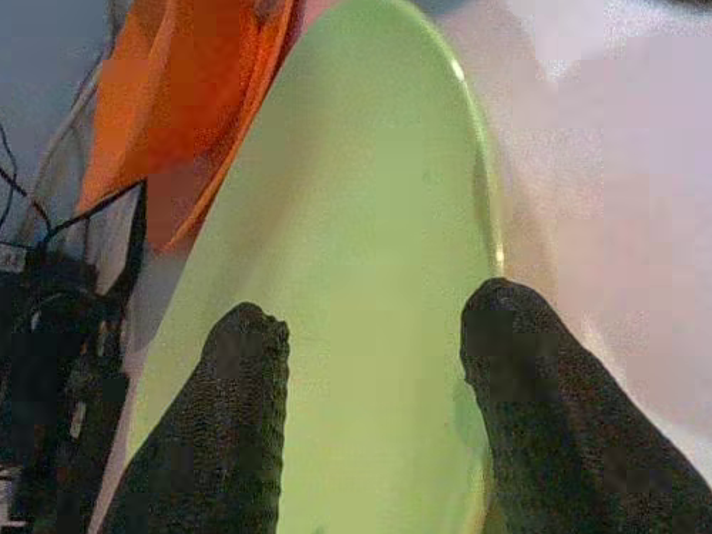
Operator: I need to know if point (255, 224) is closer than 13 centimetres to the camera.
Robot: No
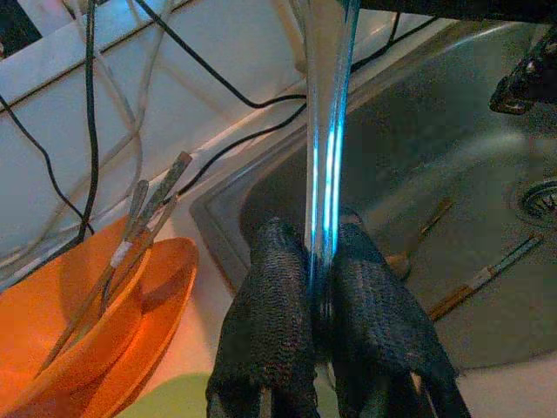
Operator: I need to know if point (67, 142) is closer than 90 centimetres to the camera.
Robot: Yes
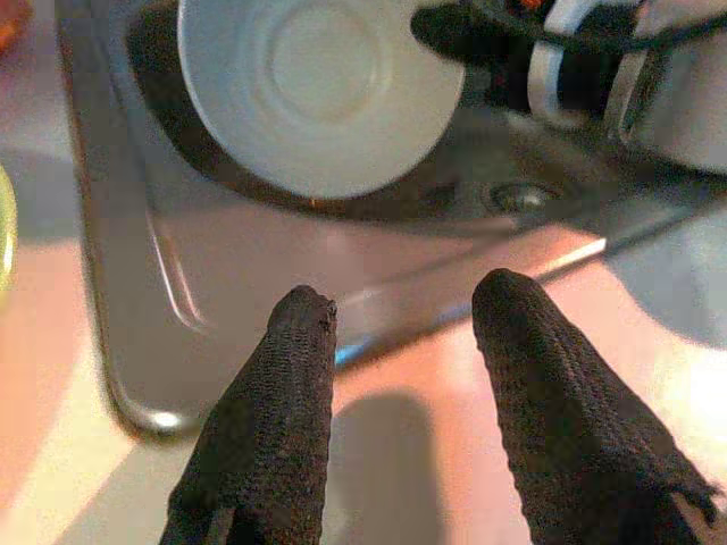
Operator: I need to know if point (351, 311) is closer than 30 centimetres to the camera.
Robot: Yes
